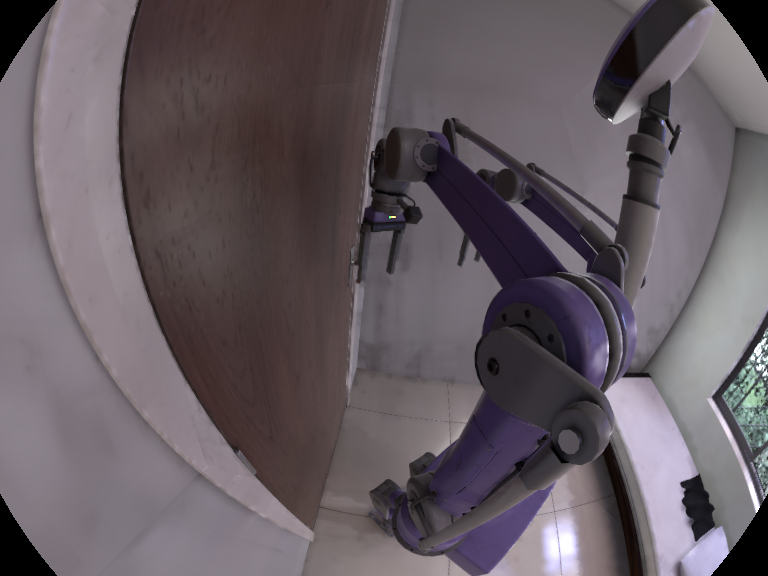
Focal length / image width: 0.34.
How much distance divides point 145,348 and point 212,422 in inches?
5.70

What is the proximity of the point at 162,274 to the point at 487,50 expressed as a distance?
135.7 centimetres

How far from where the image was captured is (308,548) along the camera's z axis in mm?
736

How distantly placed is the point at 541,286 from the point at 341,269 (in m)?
0.689

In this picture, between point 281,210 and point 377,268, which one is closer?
point 281,210

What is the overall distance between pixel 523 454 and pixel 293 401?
0.464 meters

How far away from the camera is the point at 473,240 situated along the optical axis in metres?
0.270

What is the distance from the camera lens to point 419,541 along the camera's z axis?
0.784 ft

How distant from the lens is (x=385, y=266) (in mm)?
1372

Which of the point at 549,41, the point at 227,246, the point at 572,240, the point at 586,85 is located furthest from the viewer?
the point at 586,85

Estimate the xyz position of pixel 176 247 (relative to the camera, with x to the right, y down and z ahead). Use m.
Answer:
(-0.157, -0.031, 0.154)

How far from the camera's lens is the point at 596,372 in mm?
101

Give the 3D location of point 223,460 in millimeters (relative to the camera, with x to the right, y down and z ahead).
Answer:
(-178, 191, 209)

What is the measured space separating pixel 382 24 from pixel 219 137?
786 mm

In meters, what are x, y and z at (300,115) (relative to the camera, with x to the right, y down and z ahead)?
(-0.115, -0.238, 0.295)

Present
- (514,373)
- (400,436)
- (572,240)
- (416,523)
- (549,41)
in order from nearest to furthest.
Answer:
(514,373)
(416,523)
(572,240)
(549,41)
(400,436)

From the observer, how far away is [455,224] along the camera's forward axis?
1210 mm

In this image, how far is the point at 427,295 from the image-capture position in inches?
56.26

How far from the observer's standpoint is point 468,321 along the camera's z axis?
1484 mm

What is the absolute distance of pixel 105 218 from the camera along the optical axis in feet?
0.253

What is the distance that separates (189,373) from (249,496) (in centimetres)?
24.0

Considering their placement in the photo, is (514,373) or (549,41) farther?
(549,41)

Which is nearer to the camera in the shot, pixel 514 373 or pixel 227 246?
pixel 514 373
